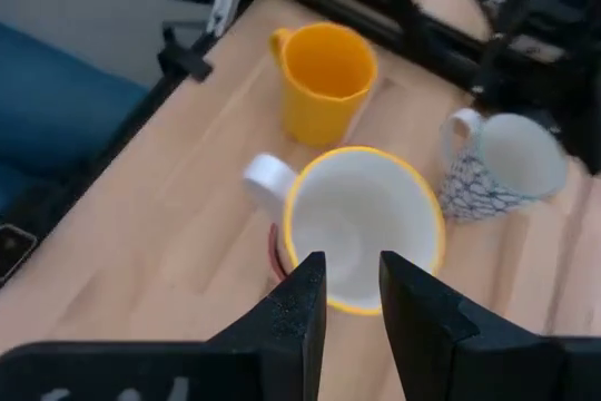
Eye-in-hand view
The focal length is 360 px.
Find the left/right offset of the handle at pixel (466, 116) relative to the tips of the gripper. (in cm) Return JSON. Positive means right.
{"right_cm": 13}
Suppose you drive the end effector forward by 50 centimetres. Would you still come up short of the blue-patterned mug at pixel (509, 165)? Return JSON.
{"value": false}
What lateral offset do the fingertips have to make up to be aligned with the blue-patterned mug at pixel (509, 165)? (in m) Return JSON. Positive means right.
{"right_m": 0.17}
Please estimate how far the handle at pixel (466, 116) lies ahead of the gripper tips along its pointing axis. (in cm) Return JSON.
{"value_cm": 25}
